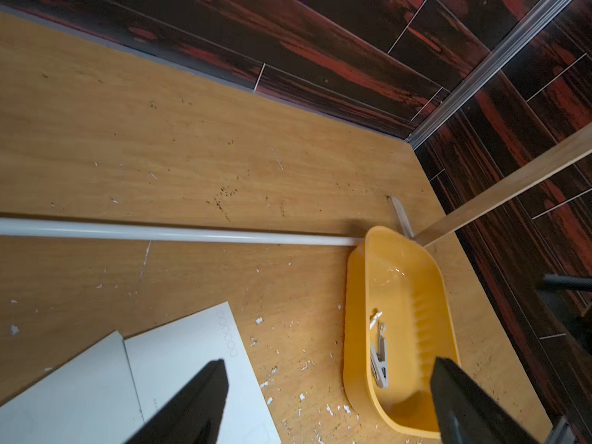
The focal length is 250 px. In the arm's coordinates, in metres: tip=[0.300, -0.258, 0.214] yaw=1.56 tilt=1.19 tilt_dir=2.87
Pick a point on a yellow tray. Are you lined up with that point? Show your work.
Yellow tray: at (395, 281)
Going straight down, the gripper lands at: (204, 407)
Gap right in the picture ≈ 0.263 m
Gap up in the picture ≈ 0.179 m
Picture right, in the arm's axes = (cos(yaw), sin(yaw)) = (cos(1.56), sin(1.56)) = (0.011, 1.000)
Picture up, in the arm's axes = (-sin(yaw), cos(yaw)) = (-1.000, 0.011)
Move = gap right × picture right + gap up × picture up = 0.263 × (0.011, 1.000) + 0.179 × (-1.000, 0.011) = (-0.176, 0.265) m
Goal = tip + move = (0.300, -0.258) + (-0.176, 0.265) = (0.124, 0.007) m
Distance to move = √((-0.176)² + 0.265²) = 0.318 m
Lined up (within 0.02 m)? 0.318 ≥ 0.02, so no
